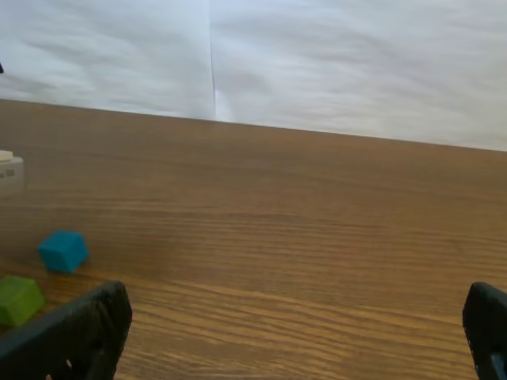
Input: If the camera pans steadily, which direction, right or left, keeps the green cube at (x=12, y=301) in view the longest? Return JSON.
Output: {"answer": "left"}
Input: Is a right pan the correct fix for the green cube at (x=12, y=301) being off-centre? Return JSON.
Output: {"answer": "no"}
